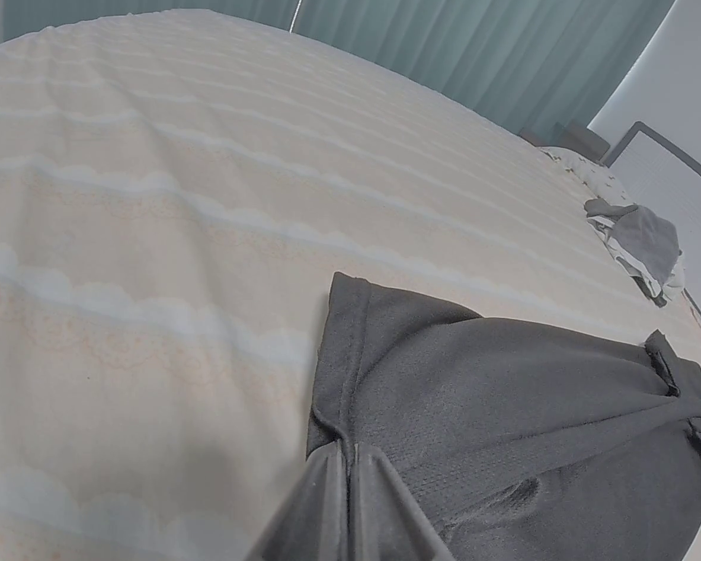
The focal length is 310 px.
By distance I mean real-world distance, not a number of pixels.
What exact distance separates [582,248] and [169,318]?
1.879ft

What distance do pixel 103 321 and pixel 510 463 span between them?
0.571 ft

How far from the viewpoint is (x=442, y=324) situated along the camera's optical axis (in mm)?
161

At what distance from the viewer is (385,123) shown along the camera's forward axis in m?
0.418

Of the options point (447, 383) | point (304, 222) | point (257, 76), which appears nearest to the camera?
point (447, 383)

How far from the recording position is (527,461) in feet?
0.361

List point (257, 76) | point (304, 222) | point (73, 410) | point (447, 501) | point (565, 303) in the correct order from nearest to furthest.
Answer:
point (73, 410) < point (447, 501) < point (304, 222) < point (565, 303) < point (257, 76)

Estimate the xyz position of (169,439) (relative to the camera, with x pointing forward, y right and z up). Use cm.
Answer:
(8.5, -6.0, -5.2)

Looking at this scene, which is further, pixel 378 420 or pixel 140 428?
pixel 378 420

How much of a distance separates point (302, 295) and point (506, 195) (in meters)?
0.395

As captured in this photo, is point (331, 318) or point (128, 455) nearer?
point (128, 455)

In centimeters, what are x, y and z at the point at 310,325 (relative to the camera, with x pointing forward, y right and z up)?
(14.0, -1.9, -2.1)

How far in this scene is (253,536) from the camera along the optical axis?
0.075 metres

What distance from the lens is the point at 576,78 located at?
114.4 centimetres

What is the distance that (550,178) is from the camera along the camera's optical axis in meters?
0.769

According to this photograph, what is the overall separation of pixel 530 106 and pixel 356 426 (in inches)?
69.74

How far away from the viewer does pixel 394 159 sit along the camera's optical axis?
12.86 inches

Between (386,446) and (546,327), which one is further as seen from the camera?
(546,327)

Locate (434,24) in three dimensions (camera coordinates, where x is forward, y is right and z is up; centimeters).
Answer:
(107.6, 35.9, 110.2)

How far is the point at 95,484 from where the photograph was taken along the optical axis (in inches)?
2.55

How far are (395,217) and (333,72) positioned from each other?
503 millimetres

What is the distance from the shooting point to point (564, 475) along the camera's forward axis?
0.391 ft

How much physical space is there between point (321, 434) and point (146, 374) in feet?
0.220
